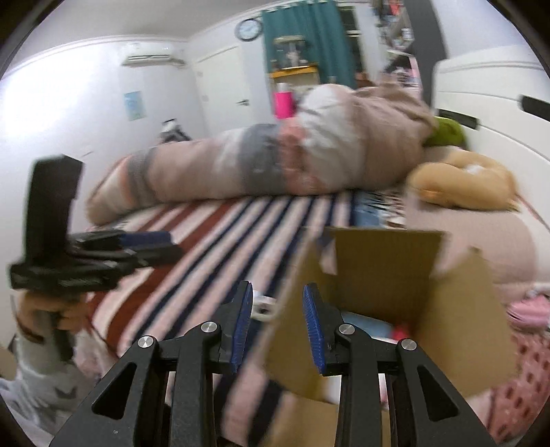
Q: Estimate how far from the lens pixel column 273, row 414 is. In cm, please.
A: Approximately 19.9 cm
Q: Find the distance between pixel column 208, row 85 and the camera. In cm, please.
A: Approximately 274.4 cm
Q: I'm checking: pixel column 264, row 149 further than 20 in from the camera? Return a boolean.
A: True
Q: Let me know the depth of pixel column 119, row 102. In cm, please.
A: Approximately 165.9 cm
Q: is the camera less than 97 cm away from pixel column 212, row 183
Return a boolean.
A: True
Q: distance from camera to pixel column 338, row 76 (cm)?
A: Approximately 208.6 cm
